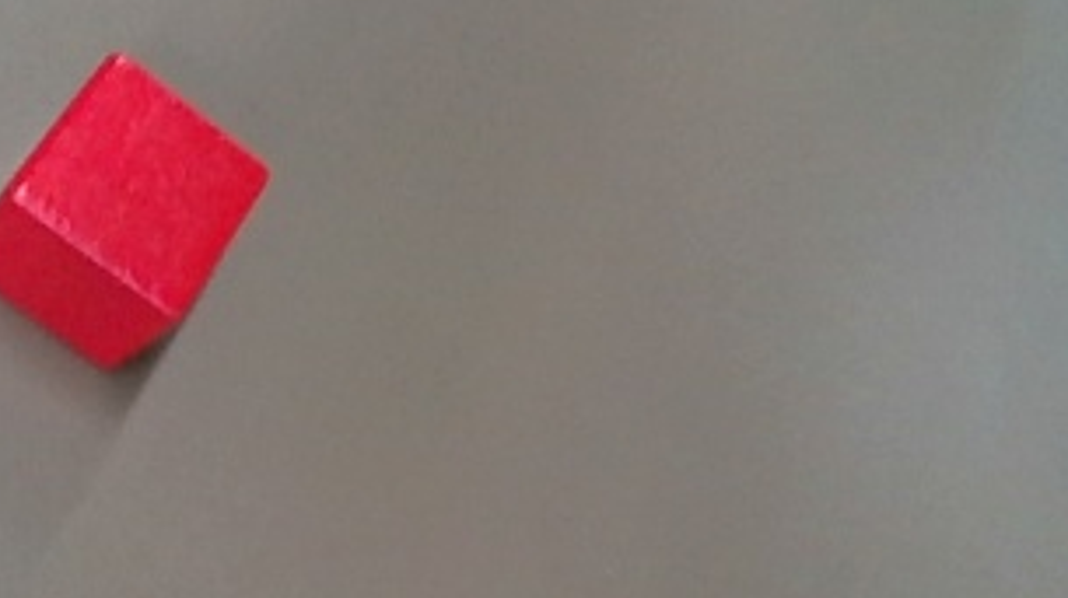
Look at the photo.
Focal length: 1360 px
**Question:** What distance is the red block at (x=106, y=239) from the camera at in metres?
**Answer:** 0.31 m

**Question:** Tell me if the red block at (x=106, y=239) would slide into a 0.03 m opening without touching the sides.
**Answer:** No

